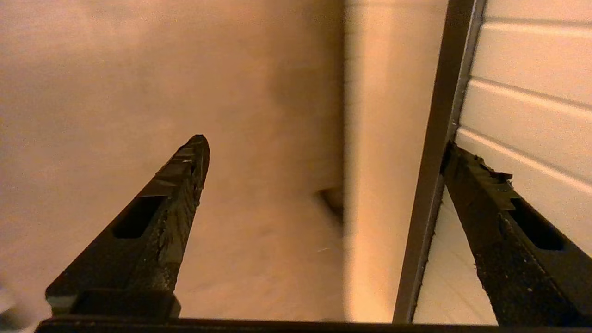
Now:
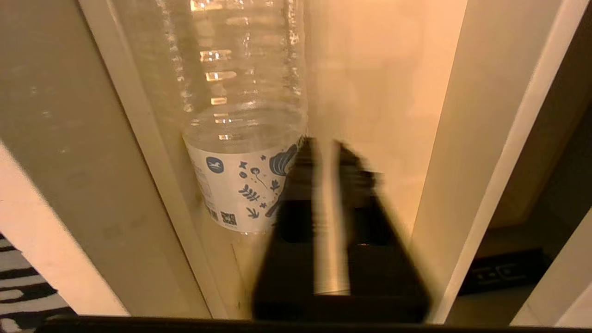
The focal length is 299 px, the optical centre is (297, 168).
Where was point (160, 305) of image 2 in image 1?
out of view
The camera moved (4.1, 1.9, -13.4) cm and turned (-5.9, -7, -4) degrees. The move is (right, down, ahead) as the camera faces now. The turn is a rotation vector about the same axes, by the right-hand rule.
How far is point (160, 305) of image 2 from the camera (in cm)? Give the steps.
Match in image 1: out of view, so can't triangulate
Depth by eye ≈ 14.4 cm
